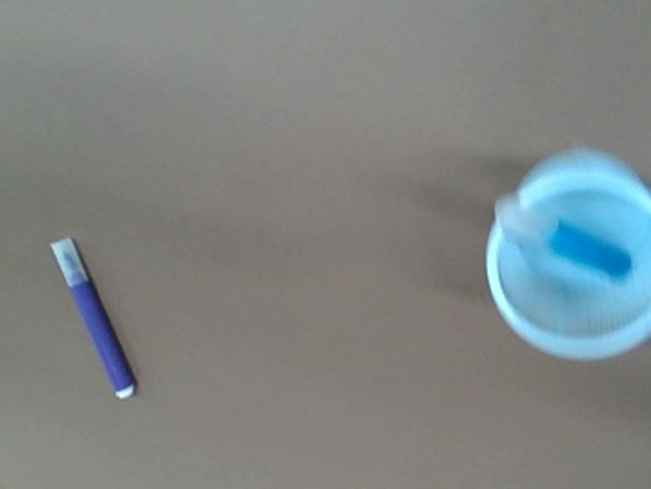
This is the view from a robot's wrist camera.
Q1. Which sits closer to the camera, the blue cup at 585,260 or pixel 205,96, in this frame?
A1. the blue cup at 585,260

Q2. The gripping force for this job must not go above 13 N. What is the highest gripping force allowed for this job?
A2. The highest gripping force allowed is 13 N.

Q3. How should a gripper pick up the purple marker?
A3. Grip it gently across the middle of its barrel, with the jaws closing on its long sides.

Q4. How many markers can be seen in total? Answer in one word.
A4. Two

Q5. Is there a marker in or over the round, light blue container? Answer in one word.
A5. Yes

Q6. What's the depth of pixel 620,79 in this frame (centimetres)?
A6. around 39.9cm

